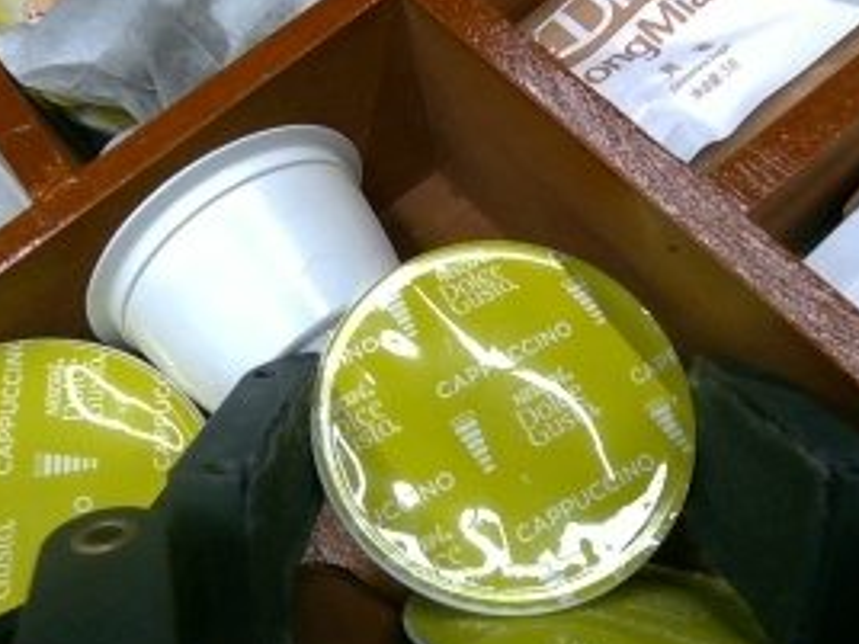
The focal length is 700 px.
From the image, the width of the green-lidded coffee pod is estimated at 4.6 centimeters.
